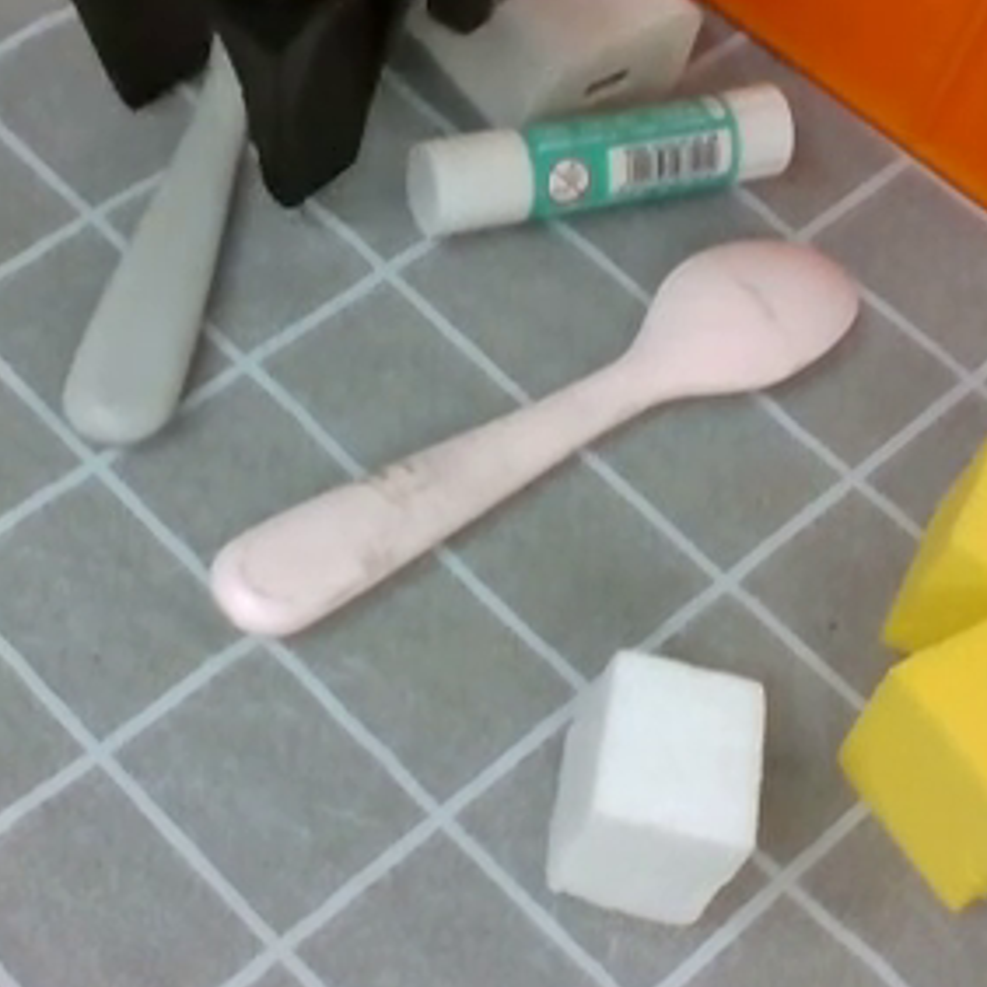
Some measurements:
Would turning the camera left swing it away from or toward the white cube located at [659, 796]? Away from
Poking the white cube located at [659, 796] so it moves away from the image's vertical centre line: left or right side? Left
